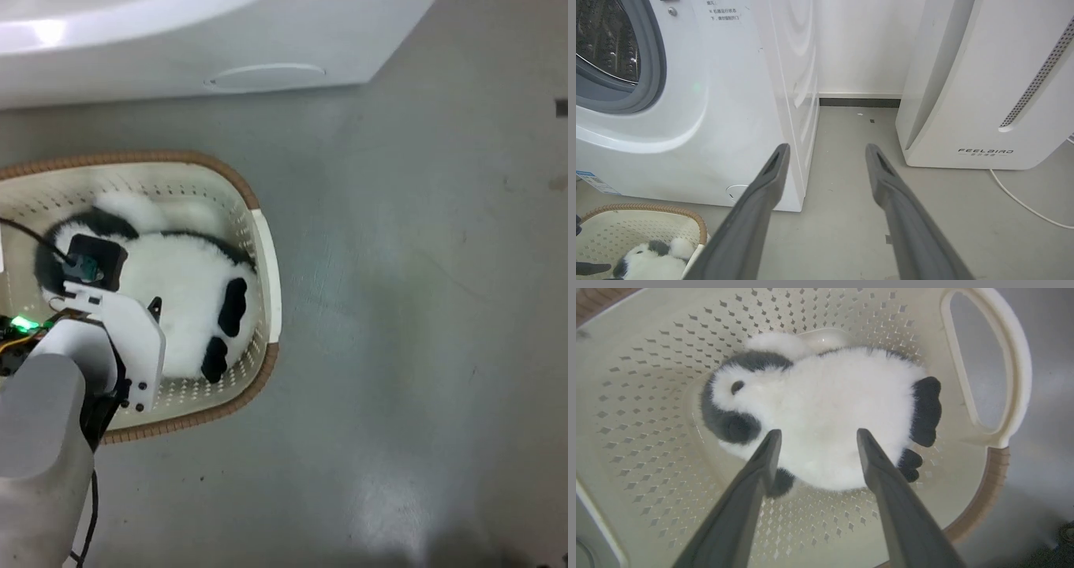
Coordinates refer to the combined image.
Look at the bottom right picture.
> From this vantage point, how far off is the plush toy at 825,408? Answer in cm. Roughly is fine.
The depth is 14 cm.
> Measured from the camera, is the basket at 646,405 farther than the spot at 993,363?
no
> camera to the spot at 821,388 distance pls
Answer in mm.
Approximately 145 mm.
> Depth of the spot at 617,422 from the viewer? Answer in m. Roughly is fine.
That's 0.16 m.
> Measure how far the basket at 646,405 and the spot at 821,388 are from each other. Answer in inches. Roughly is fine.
That's roughly 7 in.
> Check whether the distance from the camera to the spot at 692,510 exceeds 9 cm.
yes
